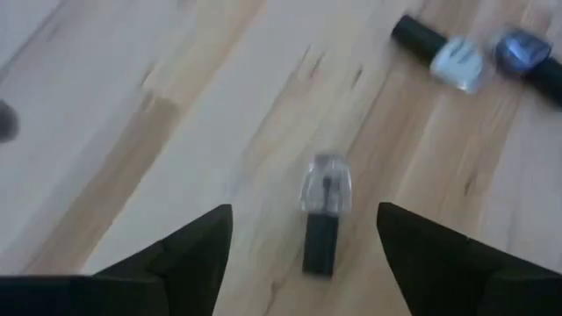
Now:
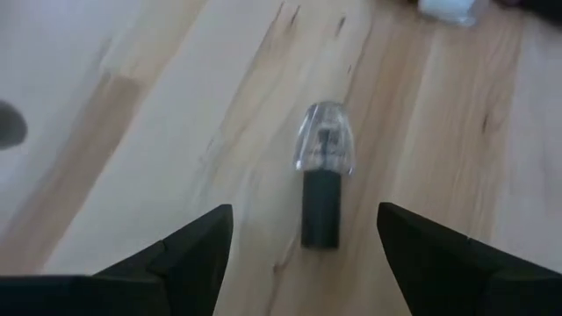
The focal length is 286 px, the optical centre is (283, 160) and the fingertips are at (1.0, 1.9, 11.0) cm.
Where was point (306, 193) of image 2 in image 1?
[309, 231]
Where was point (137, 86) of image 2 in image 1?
[174, 109]
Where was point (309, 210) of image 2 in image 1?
[309, 243]
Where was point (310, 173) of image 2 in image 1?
[313, 215]
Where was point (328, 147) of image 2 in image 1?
[330, 192]
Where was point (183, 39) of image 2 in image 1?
[219, 69]
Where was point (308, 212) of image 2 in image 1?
[308, 245]
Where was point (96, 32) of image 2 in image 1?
[143, 53]
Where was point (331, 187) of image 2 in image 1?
[328, 227]
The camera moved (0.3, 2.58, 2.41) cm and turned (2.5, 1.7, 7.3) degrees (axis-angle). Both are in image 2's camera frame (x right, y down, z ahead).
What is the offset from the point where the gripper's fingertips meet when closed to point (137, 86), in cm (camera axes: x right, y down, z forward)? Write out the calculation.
Same point in image 1: (174, 109)
Lens distortion: small
Without the rotation = (174, 109) rotated by (-2.5, -1.7, -7.3) degrees = (160, 136)
Parallax in y = 136 - 86 = 50 px
Pixels from centre = 136 - 160 = -24 px
Depth = (focal length · move down - pixels from centre · move ahead) / parallax = (286 · 2.58 - (-24) · 2.41) / 50 = (737.88 - (-57.84)) / 50 = 795.72 / 50 = 15.9 cm
Right of the camera = (x - centre x) · depth / focal length = (137 - 283) · 15.9 / 286 = -8.1 cm
Down from the camera = (y - centre y) · depth / focal length = (86 - 160) · 15.9 / 286 = -4.1 cm
Offset = (right, down, depth) - fingertips = (-8.1, -4.1, 15.9) - (1.0, 1.9, 11.0) = (-9.1, -6.0, 4.9) cm
Between the fingers? no
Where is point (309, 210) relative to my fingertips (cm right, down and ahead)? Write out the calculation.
Same point in image 1: (309, 243)
Lens distortion: small
Without the rotation = (309, 243) rotated by (-2.5, -1.7, -7.3) degrees = (312, 253)
Parallax in y = 253 - 210 = 43 px
Pixels from centre = 253 - 160 = 93 px
Depth = (focal length · move down - pixels from centre · move ahead) / parallax = (286 · 2.58 - 93 · 2.41) / 43 = (737.88 - 224.13) / 43 = 513.75 / 43 = 11.9 cm
Right of the camera = (x - centre x) · depth / focal length = (309 - 283) · 11.9 / 286 = 1.1 cm
Down from the camera = (y - centre y) · depth / focal length = (210 - 160) · 11.9 / 286 = 2.1 cm
Offset = (right, down, depth) - fingertips = (1.1, 2.1, 11.9) - (1.0, 1.9, 11.0) = (0.1, 0.2, 0.9) cm
Between the fingers? maybe
